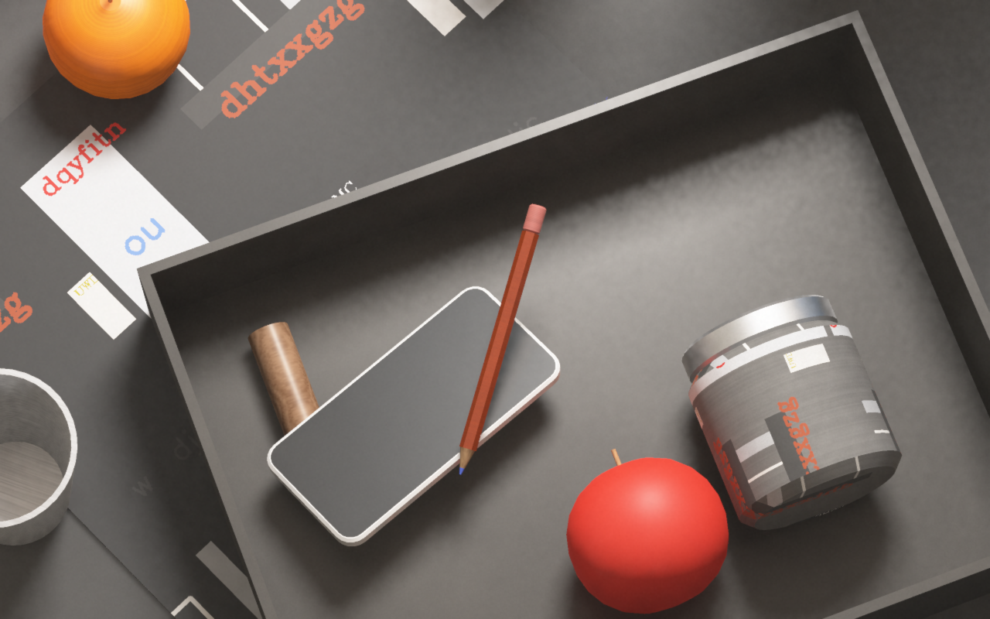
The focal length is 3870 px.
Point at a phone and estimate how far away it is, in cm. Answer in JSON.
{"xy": [407, 418], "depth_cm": 200.4}
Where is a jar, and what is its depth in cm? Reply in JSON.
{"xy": [789, 412], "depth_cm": 194.7}
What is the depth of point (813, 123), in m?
2.086
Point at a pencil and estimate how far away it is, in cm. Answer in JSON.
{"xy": [501, 333], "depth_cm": 198.9}
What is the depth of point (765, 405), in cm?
195.1
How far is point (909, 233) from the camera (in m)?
2.068
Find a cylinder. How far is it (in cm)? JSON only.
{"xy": [283, 374], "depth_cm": 202.1}
